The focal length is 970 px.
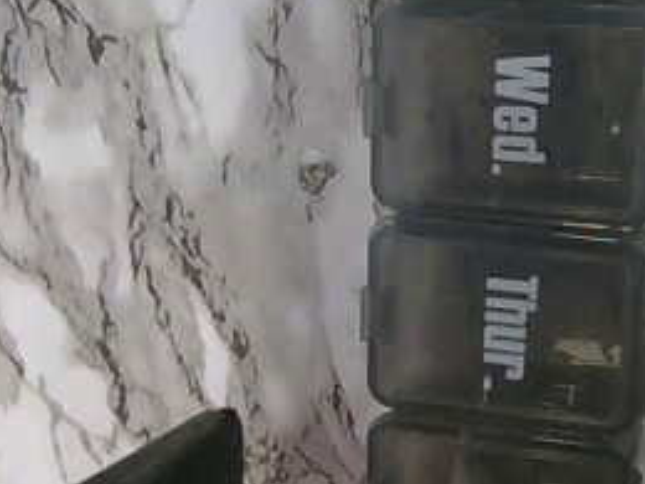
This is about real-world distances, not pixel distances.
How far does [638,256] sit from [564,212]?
1.1cm

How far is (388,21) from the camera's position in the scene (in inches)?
5.04

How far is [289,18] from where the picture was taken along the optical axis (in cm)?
15.8

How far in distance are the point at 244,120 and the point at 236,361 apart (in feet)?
0.136

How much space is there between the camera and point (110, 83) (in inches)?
6.79

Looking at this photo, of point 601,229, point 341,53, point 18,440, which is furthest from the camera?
point 18,440

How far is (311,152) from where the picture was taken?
0.160 metres

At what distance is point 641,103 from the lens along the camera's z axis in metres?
0.117

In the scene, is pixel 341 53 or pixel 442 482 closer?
pixel 442 482

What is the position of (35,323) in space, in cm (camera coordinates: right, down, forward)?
(-5.1, 1.5, 18.8)

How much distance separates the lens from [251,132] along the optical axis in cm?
16.4

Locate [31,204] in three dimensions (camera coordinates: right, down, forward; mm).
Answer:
(-50, -6, 183)

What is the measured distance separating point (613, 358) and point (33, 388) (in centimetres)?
11.4

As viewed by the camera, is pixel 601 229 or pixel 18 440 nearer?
pixel 601 229

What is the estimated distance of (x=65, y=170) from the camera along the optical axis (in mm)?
179

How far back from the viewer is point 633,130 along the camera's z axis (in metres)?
0.118

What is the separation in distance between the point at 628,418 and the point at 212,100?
8.5cm

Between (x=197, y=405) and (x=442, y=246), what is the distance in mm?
68

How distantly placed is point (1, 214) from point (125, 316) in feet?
0.094

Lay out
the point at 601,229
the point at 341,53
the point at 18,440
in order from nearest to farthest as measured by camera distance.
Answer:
the point at 601,229 < the point at 341,53 < the point at 18,440

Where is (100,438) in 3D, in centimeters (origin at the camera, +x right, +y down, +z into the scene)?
(-4.0, 3.6, 18.8)

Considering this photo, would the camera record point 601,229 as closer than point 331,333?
Yes

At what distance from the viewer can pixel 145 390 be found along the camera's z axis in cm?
18.2
